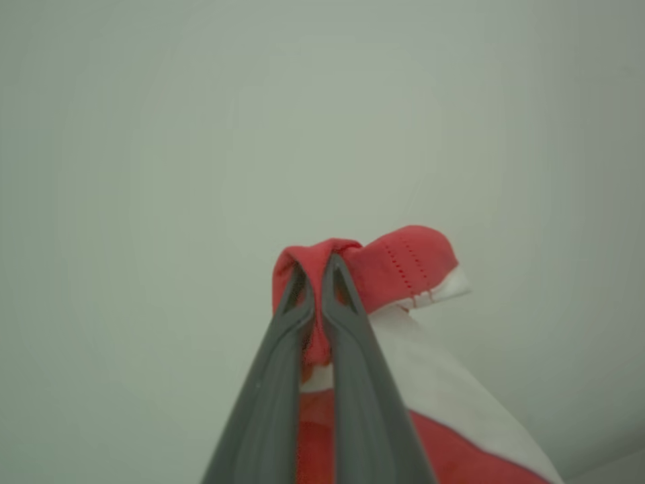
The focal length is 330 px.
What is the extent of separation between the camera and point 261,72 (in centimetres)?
46.3

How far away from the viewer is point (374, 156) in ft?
1.587

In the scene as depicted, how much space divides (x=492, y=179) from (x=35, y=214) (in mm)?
663

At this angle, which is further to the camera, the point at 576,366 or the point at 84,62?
the point at 576,366

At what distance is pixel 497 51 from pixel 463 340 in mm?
435

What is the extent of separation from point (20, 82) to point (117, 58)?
0.130m

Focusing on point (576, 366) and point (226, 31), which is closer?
point (226, 31)

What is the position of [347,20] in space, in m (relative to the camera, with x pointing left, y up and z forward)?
(-0.035, 0.310, 0.466)

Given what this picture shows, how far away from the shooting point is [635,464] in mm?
530

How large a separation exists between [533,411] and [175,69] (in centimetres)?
75.1

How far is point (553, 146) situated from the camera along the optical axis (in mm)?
509

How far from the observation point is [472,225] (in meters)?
0.503

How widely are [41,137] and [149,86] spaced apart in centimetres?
16.5

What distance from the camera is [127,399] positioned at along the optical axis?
453 millimetres

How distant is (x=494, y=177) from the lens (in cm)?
50.4

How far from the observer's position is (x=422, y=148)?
49.0cm

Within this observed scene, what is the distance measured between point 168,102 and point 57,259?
27.1 cm

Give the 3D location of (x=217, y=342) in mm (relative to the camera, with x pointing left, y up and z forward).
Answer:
(153, -147, 466)

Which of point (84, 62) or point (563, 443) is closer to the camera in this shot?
point (84, 62)

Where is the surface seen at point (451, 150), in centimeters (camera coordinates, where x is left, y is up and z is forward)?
(-19.0, 13.6, 49.4)

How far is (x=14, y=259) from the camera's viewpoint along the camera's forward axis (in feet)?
1.427
